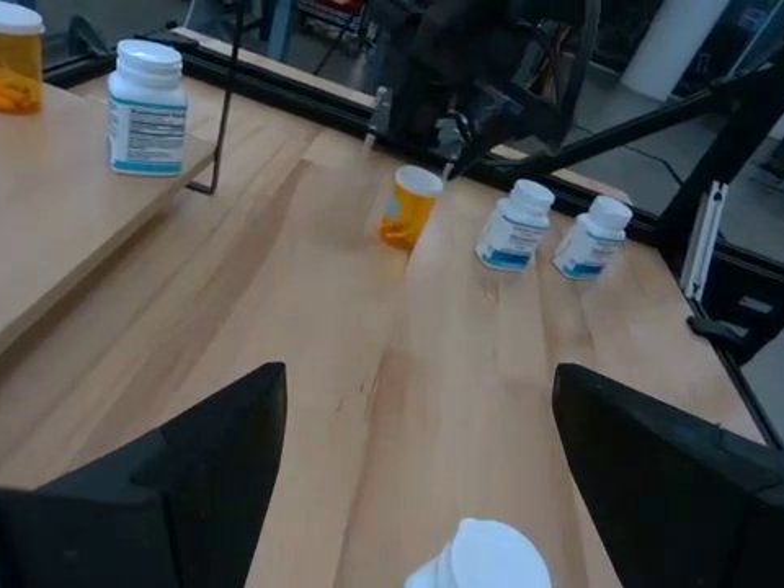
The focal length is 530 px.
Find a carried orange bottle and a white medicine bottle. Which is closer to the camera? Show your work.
Carried orange bottle: at (418, 185), depth ≈ 48.2 cm
White medicine bottle: at (596, 237), depth ≈ 53.5 cm
Comparison: 48.2 < 53.5
Closer to the camera: carried orange bottle
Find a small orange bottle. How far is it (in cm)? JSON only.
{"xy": [5, 23], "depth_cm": 35.3}
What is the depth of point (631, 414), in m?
0.08
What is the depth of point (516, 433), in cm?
36.5
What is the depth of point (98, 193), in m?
0.35
